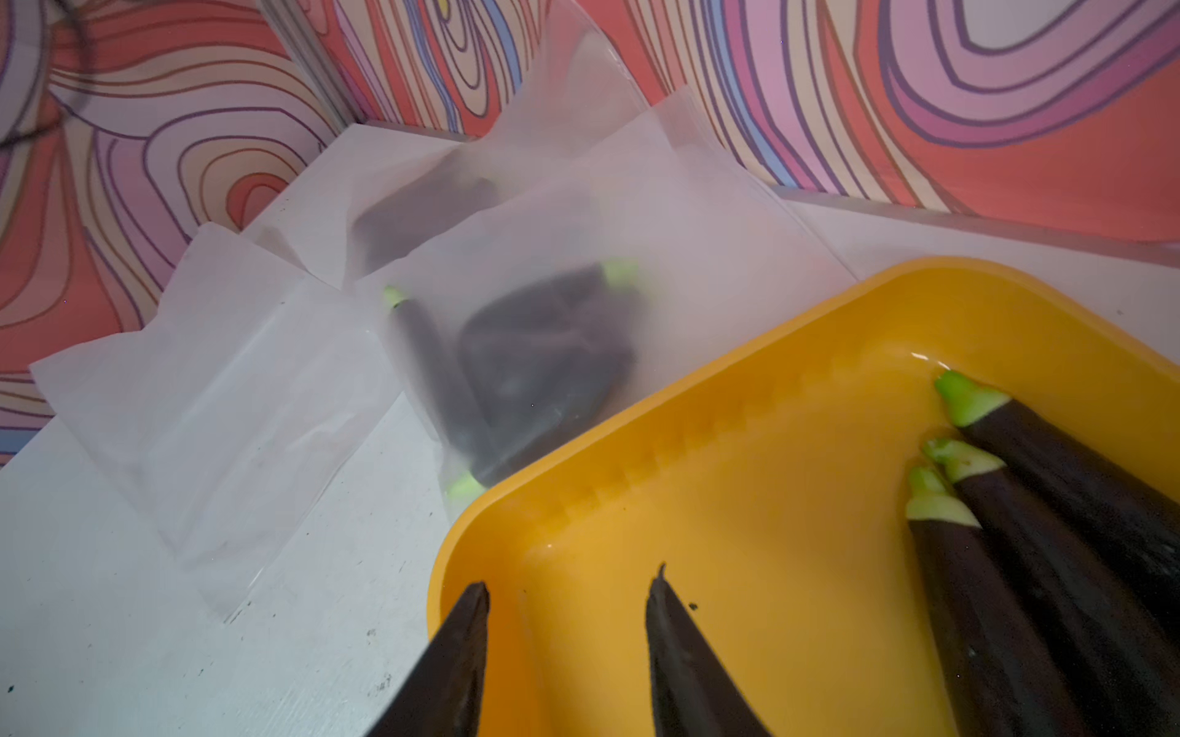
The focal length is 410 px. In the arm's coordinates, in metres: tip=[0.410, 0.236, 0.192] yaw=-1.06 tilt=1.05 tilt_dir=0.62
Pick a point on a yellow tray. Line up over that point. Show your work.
Yellow tray: pixel (704, 448)
Spot straight below the gripper: (628, 634)
Offset right in the image ≈ 0.057 m
Offset up in the image ≈ 0.098 m
Image right, in the arm's axes = (cos(yaw), sin(yaw)) = (cos(-1.06), sin(-1.06)) = (0.489, -0.872)
Image up, in the arm's axes = (-sin(yaw), cos(yaw)) = (0.872, 0.489)
Move = offset right × image right + offset up × image up = 0.057 × (0.489, -0.872) + 0.098 × (0.872, 0.489) = (0.113, -0.002) m
Goal = tip + move = (0.410, 0.236) + (0.113, -0.002) = (0.523, 0.234) m
Distance to move = √(0.113² + (-0.002)²) = 0.113 m
Lined up before moving (within 0.02 m)? 0.113 ≥ 0.02, so no
